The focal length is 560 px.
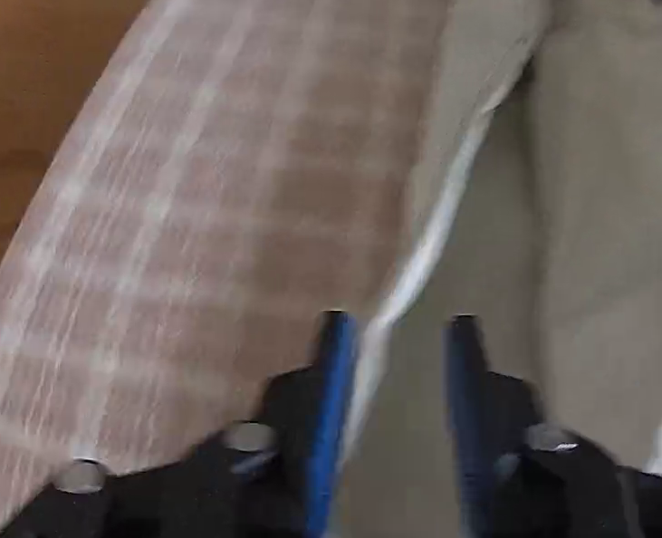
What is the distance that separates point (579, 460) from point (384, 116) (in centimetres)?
25.5

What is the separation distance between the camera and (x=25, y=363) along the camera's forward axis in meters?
0.208

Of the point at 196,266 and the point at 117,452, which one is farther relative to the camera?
the point at 196,266

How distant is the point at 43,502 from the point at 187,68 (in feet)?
0.895

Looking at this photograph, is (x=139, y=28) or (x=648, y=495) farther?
(x=139, y=28)

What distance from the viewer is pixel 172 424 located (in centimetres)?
20.4

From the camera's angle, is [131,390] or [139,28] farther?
[139,28]

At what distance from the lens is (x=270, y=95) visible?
297 mm

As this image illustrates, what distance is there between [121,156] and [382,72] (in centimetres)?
16.1

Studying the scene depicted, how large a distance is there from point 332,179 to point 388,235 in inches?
1.59

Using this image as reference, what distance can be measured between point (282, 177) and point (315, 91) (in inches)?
2.58

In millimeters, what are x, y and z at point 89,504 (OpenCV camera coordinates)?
(-36, 35, 71)

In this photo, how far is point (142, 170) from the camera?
259 millimetres

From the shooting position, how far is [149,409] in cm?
20.6

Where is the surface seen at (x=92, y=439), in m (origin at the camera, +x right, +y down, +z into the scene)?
(-0.093, 0.068, 0.197)

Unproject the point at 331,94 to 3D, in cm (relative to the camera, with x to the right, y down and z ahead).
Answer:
(0.0, -9.8, 30.6)

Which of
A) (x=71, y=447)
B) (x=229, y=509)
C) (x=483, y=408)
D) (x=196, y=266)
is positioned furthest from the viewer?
(x=196, y=266)

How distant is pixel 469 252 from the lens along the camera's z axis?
261 mm

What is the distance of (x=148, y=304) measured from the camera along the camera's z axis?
0.227 metres

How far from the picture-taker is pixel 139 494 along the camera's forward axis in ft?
0.258

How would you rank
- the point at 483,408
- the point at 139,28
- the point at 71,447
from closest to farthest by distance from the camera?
the point at 483,408, the point at 71,447, the point at 139,28

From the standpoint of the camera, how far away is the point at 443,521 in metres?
0.201

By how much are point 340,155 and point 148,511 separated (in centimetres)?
23.3
